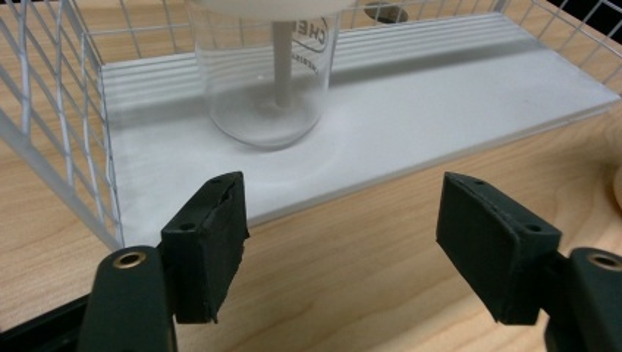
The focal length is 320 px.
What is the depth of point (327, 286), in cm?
16.3
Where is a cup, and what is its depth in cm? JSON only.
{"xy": [264, 56], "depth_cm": 14.3}
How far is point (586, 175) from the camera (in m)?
0.234
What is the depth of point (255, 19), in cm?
12.7
